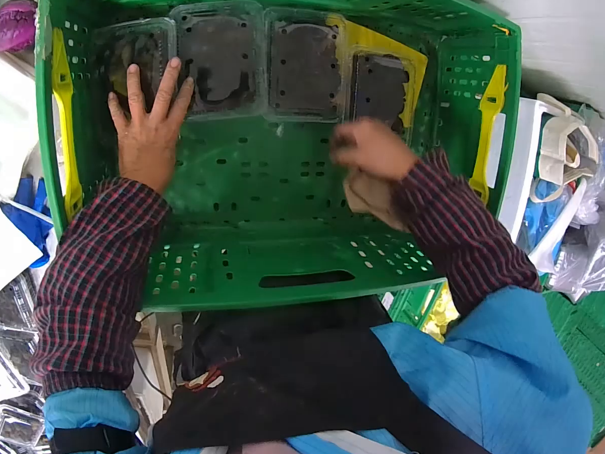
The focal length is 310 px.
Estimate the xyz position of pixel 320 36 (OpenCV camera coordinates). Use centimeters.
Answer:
(3.5, -28.4, 40.6)

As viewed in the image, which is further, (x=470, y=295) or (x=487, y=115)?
(x=487, y=115)

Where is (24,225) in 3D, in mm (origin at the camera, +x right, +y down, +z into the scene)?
(-410, 6, 326)

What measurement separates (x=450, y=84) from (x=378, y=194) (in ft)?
0.93

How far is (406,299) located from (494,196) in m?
1.06

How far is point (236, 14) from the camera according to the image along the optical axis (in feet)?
1.11

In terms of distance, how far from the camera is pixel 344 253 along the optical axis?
0.49 metres

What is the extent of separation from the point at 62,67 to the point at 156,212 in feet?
0.66

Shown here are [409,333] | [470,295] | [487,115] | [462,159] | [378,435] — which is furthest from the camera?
[462,159]

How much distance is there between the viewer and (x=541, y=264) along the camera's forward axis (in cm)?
59.4

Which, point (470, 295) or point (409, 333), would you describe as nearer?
point (409, 333)

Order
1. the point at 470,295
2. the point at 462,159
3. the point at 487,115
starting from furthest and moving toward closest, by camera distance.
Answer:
the point at 462,159 > the point at 487,115 > the point at 470,295

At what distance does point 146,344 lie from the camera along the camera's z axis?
0.86 metres

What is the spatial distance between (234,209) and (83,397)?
0.38m

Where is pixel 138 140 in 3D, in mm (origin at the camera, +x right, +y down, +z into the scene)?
(-190, -101, 316)

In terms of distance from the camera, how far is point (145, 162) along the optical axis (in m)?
0.32

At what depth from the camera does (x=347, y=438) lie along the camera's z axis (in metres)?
0.16

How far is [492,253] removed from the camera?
0.31 meters

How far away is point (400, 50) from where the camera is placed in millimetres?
462

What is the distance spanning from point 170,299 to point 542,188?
0.78 m

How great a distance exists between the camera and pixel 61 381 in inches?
7.47

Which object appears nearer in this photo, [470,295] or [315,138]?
[470,295]

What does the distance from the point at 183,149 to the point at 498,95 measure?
504 mm
